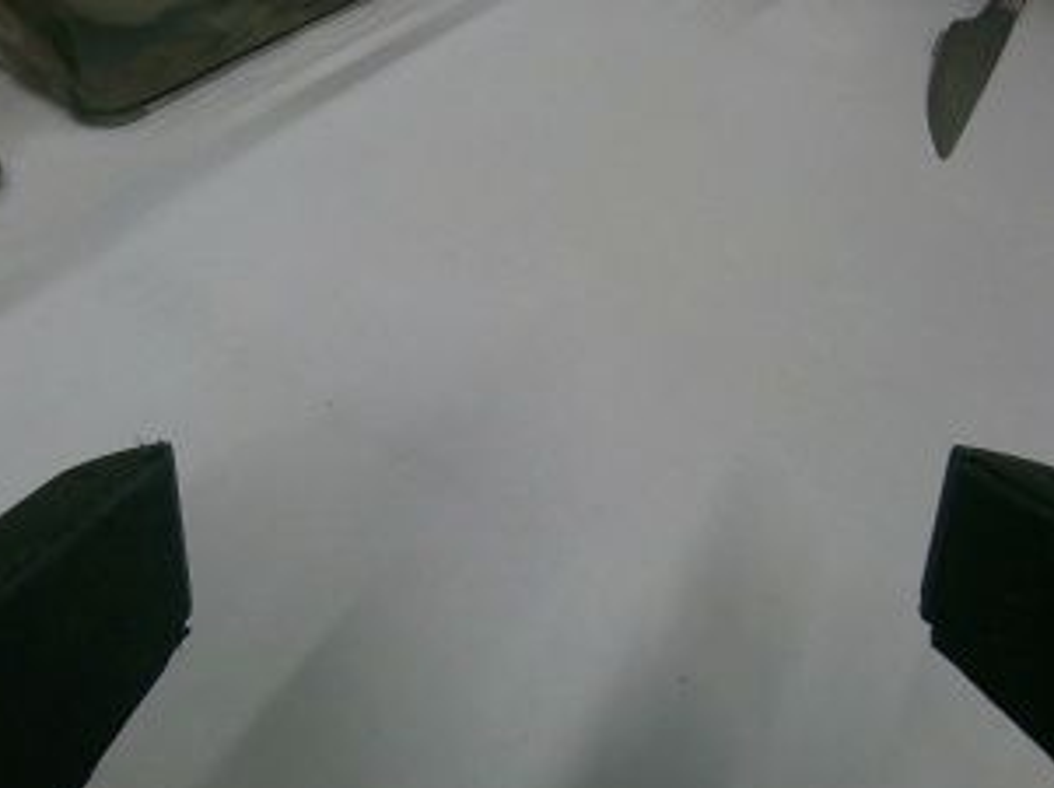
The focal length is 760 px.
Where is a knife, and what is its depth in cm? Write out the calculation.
Pixel: (975, 40)
Edge pixels: (936, 55), (986, 80)
Apparent size = √((986 - 936)² + (80 - 55)²) = 56 px
Real size ≈ 2.0 cm
Depth = focal length × real size / apparent size = 760 × 2.0 / 56 = 27.1 cm
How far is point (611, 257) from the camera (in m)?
0.187
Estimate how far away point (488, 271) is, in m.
0.179
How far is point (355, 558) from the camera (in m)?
0.132
